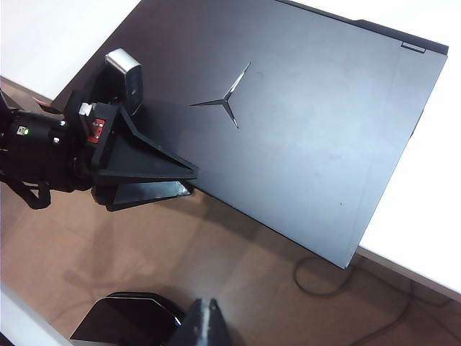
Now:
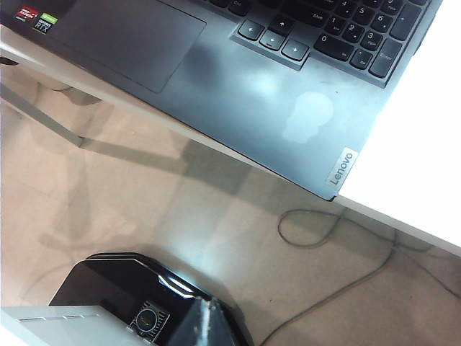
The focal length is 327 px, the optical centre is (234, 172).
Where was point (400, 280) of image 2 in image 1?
[418, 334]
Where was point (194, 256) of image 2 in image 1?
hidden
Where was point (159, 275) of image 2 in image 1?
[175, 317]
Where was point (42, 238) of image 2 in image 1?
[66, 274]
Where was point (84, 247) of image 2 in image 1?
[105, 285]
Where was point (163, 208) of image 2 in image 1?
[182, 250]
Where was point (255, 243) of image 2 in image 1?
[270, 289]
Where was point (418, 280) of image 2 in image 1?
[436, 336]
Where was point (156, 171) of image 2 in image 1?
[178, 213]
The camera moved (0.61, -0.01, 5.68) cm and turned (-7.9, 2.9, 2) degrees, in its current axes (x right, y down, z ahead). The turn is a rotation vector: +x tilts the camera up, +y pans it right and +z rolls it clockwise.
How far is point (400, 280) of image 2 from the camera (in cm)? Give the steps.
Match in image 1: (418, 334)
Lens distortion: small
Without the rotation = (418, 334) rotated by (7.9, -2.9, -2) degrees = (392, 272)
Parallax in x = 392 - 400 = -8 px, too small to triangulate
Depth by eye ≈ 89.9 cm
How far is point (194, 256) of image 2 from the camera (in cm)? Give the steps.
Match in image 1: hidden, so can't triangulate
Depth by eye ≈ 97.5 cm
